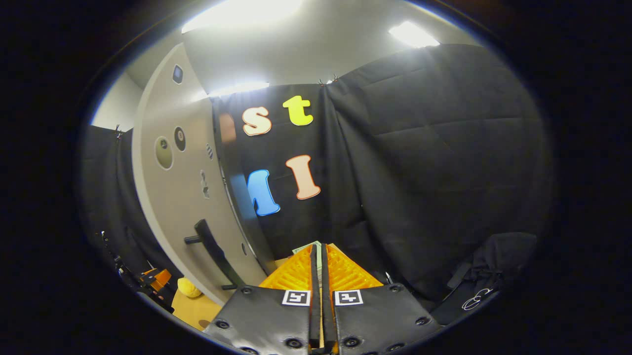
what is distance between point 400,121 and point 256,171
A) 54 cm B) 145 cm C) 88 cm D) 239 cm
C
What's the depth of point 256,171 in this frame?
A) 153 cm B) 270 cm C) 86 cm
C
Which is farther away in this picture, point 328,289 or point 400,121?
A) point 400,121 B) point 328,289
A
Please report the distance between the lens and point 282,253.
A) 183 cm B) 90 cm C) 373 cm
B
Please report the distance between the lens and point 318,73.
A) 227 cm B) 105 cm
B
Which one is deeper in the image, point 325,132 or point 409,242?
A) point 325,132 B) point 409,242
A
